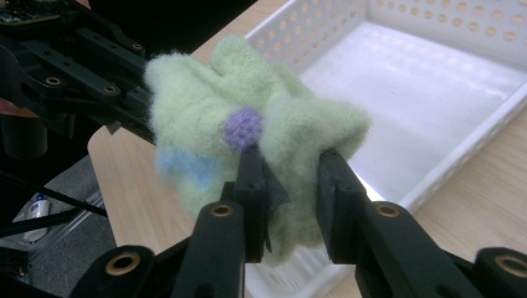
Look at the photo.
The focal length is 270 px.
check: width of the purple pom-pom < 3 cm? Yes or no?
yes
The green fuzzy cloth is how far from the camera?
10 cm
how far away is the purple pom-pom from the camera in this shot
9 cm
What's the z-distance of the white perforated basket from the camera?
27 cm
